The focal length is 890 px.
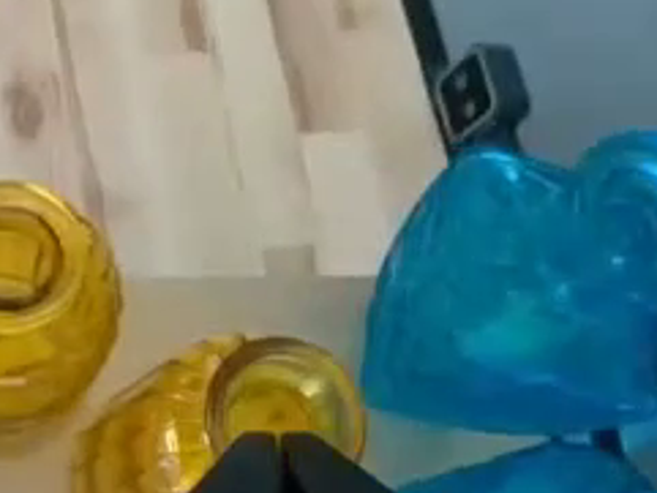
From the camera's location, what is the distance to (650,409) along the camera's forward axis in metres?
0.25

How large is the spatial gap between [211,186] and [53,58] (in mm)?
114

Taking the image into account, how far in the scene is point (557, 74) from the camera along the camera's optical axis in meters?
1.91

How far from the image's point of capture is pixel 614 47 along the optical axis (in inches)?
78.96

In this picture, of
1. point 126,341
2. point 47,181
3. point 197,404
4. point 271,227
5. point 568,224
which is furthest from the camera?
point 271,227

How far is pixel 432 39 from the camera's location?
597mm

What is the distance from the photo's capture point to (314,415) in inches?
7.15

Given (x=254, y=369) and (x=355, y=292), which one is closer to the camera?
(x=254, y=369)

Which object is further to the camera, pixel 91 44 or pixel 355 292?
pixel 91 44

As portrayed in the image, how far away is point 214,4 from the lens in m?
0.54

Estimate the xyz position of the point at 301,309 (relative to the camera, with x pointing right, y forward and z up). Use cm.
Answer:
(-1.1, 32.3, -2.3)

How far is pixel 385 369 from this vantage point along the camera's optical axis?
0.942 ft

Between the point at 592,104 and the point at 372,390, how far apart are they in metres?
1.72

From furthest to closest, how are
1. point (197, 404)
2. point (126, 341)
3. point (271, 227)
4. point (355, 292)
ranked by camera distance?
point (271, 227), point (355, 292), point (126, 341), point (197, 404)

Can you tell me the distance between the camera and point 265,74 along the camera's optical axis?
0.54 m

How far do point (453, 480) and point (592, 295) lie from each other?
0.220 ft

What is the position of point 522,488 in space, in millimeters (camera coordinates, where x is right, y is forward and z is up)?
(49, 232, -63)

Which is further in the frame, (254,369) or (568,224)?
(568,224)

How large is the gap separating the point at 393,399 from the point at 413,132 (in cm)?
29.1

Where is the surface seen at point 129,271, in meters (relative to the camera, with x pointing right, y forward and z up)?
(-0.105, 0.455, -0.013)

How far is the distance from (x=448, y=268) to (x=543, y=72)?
5.681 feet

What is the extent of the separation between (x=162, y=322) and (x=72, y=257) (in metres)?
0.11

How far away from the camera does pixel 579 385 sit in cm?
24.3
